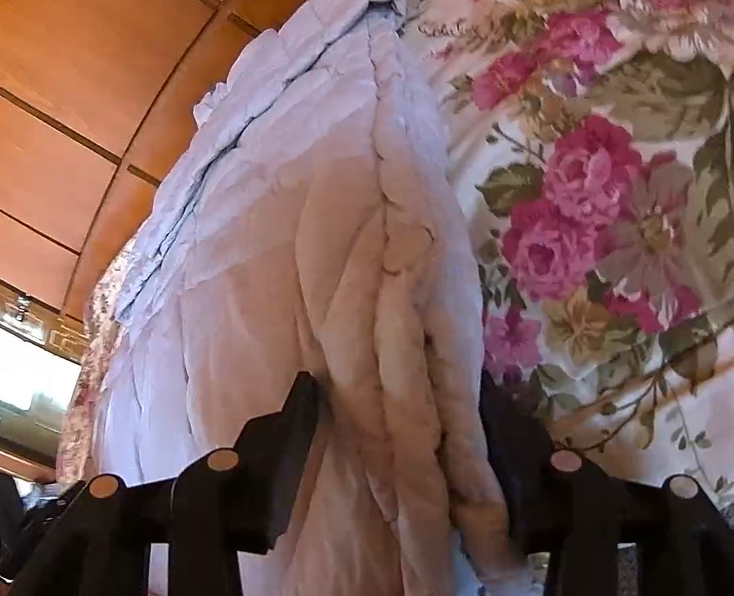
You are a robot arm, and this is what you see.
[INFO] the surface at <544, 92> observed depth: 15 centimeters
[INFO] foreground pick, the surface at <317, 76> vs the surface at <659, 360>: The surface at <659, 360>
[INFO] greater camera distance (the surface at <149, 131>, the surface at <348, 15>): The surface at <149, 131>
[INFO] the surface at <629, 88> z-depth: 12 centimeters
